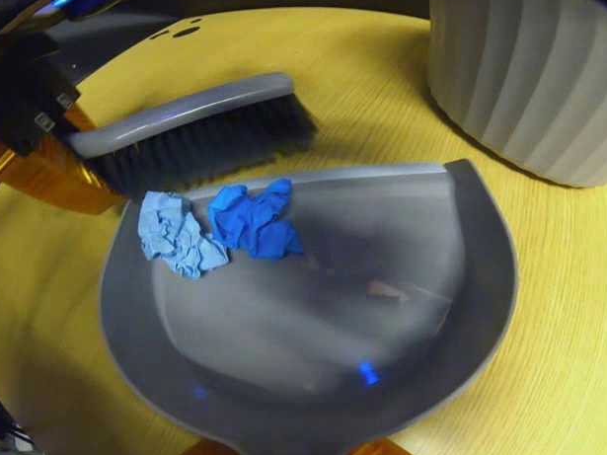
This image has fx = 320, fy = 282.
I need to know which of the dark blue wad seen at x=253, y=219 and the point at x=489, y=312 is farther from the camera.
the dark blue wad seen at x=253, y=219
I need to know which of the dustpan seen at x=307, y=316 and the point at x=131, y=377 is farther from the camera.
the dustpan seen at x=307, y=316
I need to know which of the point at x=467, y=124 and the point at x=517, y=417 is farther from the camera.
the point at x=467, y=124
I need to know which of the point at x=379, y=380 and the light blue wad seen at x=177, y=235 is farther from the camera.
the light blue wad seen at x=177, y=235
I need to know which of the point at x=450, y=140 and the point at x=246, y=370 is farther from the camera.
the point at x=450, y=140
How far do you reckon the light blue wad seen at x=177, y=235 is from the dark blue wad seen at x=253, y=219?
4.7 cm
